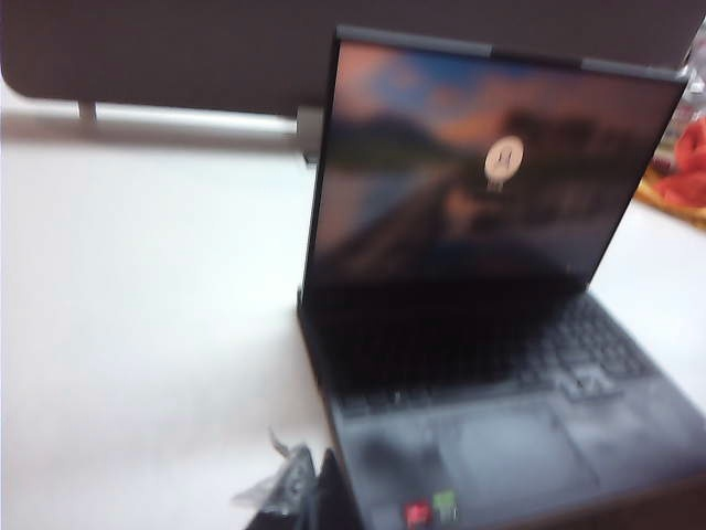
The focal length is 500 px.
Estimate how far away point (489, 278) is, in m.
0.557
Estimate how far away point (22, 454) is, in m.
0.349
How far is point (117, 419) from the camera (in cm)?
38.3
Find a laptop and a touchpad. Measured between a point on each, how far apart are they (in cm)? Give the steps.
Laptop: at (491, 400), depth ≈ 44.4 cm
Touchpad: at (509, 453), depth ≈ 40.3 cm
Gap in the image plane ≈ 3.2 cm
Depth gap = 44.4 - 40.3 = 4.1 cm
Distance = sqrt(gap in the image plane^2 + depth gap^2) = sqrt(3.2^2 + 4.1^2) = 5.2 cm
